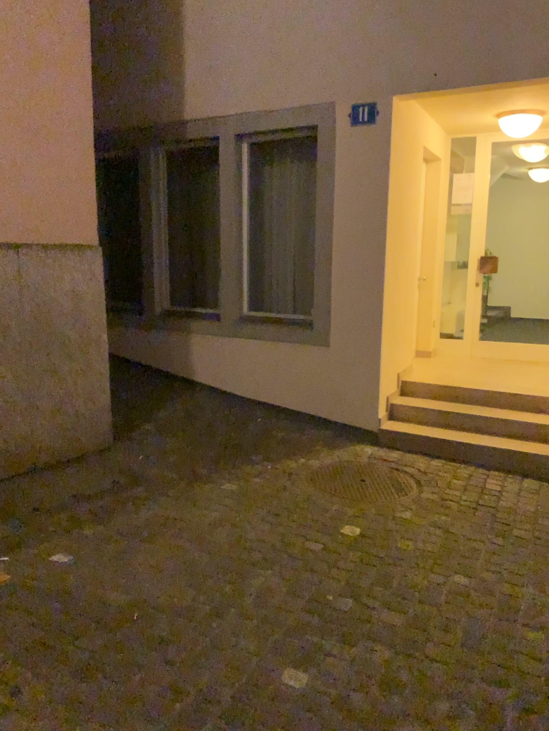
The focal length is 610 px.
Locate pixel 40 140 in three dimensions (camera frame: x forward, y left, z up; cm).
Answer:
(371, 142, 133)

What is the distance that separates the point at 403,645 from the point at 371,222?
10.3 feet

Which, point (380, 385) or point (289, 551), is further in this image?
point (380, 385)

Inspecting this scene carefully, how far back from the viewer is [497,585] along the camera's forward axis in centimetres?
270

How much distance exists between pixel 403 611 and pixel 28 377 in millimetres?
2591

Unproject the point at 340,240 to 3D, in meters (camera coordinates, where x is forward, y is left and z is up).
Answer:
(4.76, -0.52, 0.92)

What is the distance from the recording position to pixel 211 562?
2744mm

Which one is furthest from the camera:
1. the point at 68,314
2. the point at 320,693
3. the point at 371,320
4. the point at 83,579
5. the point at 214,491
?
the point at 371,320

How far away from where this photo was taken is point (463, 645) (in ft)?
7.48

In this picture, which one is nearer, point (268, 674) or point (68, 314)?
point (268, 674)

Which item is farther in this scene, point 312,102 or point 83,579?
point 312,102

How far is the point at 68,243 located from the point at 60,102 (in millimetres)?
858

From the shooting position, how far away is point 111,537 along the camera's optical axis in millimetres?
2934

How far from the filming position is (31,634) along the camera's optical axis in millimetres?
2150

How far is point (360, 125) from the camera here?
179 inches

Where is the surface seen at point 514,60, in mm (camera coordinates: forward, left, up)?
(4031, -1600, 1975)

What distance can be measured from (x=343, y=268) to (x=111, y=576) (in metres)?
3.02

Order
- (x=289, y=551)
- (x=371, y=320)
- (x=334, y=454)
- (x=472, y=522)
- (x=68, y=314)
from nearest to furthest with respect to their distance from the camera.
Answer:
(x=289, y=551) < (x=472, y=522) < (x=68, y=314) < (x=334, y=454) < (x=371, y=320)

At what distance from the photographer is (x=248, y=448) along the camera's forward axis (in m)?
4.38

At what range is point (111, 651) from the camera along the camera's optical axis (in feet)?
6.89

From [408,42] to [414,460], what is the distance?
116 inches

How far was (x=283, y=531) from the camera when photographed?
10.2ft

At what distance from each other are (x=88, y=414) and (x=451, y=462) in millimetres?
2551
